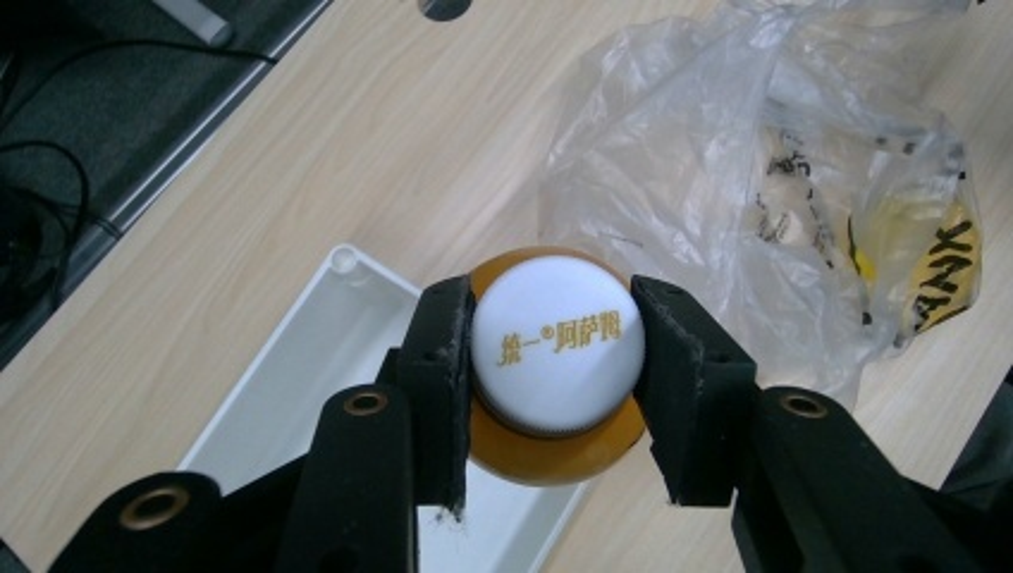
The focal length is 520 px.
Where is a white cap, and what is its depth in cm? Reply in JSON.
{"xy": [557, 328], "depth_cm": 8.7}
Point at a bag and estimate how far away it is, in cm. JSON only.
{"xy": [746, 139], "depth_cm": 30.9}
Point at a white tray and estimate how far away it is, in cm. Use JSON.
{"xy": [347, 321], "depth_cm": 38.0}
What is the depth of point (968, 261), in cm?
31.2
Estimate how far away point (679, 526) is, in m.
0.348
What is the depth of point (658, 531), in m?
0.349
